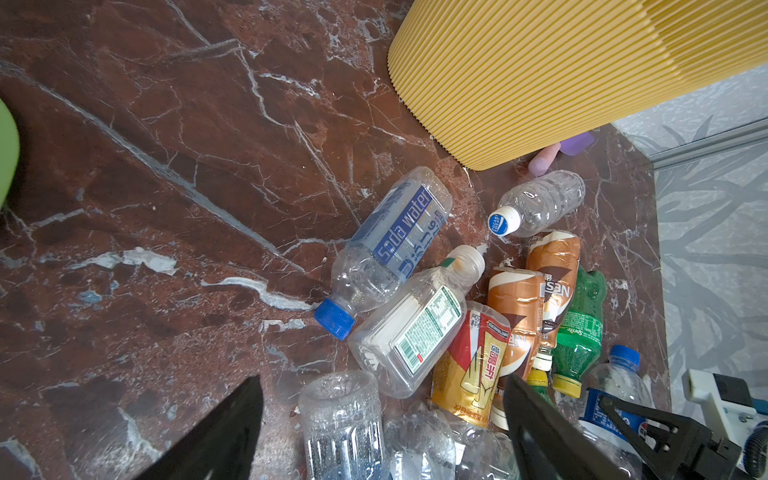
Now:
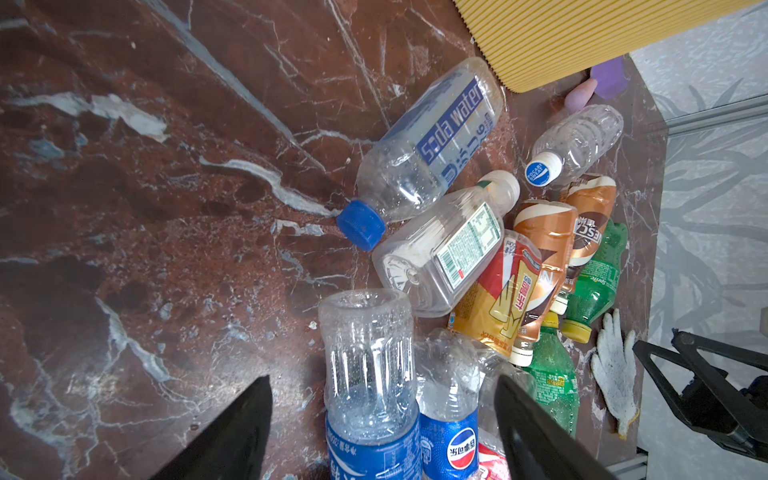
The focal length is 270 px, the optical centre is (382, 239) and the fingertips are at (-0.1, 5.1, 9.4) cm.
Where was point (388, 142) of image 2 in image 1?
[351, 248]
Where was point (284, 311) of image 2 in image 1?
[272, 400]
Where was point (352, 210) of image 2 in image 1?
[323, 309]
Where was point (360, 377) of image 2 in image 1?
[332, 463]
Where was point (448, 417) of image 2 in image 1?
out of view
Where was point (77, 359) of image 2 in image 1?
[101, 462]
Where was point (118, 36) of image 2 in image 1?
[143, 204]
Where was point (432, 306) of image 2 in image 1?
[397, 389]
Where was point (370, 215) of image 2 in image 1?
[338, 312]
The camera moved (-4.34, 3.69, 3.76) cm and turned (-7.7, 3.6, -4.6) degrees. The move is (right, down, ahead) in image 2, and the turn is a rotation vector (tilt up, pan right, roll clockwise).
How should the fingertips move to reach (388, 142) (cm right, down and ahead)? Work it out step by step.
Same point in image 1: (351, 248)
Lens distortion: small, but non-square pixels can throw off triangulation
Estimated depth ≈ 18.6 cm
Right of the camera ≈ 0.4 cm
Down from the camera ≈ -6.2 cm
Offset = (right, down, depth) − fingertips = (0.4, -6.2, 18.6) − (-0.1, 5.1, 9.4) = (0.5, -11.3, 9.2) cm
Between the fingers? no
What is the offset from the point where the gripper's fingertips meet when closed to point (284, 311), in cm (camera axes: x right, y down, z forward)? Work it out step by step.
Same point in image 1: (272, 400)
Lens distortion: small, but non-square pixels can throw off triangulation
Estimated depth ≈ 18.7 cm
Right of the camera ≈ -6.8 cm
Down from the camera ≈ 4.7 cm
Offset = (right, down, depth) − fingertips = (-6.8, 4.7, 18.7) − (-0.1, 5.1, 9.4) = (-6.7, -0.4, 9.3) cm
Between the fingers? no
